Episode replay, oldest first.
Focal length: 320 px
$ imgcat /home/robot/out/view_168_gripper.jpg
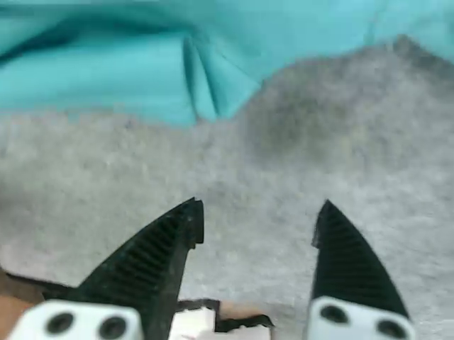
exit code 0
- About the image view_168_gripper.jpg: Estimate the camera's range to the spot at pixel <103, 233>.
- ~18.5 centimetres
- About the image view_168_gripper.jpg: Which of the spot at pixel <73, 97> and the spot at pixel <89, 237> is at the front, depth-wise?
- the spot at pixel <73, 97>
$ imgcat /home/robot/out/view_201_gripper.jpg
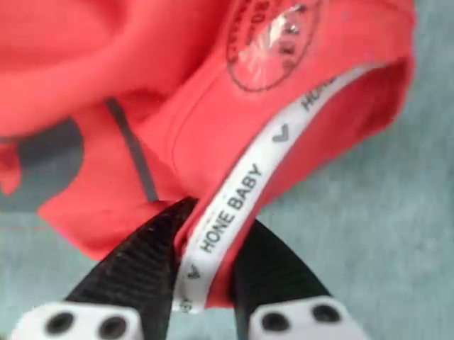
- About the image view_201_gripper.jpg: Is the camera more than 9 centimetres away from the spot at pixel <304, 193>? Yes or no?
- yes
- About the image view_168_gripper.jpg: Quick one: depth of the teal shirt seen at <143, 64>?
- ~10.9 centimetres
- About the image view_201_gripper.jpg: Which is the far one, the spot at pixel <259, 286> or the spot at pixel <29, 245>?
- the spot at pixel <29, 245>
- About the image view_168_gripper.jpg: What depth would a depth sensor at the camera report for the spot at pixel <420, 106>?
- ~11.8 centimetres
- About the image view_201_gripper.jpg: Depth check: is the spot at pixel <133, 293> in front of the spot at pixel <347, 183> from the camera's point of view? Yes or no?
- yes
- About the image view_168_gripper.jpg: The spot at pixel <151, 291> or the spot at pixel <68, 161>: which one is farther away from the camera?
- the spot at pixel <68, 161>
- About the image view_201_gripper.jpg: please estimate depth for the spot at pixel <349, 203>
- ~14.1 centimetres
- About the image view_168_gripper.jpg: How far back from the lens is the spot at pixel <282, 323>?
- ~26.2 centimetres
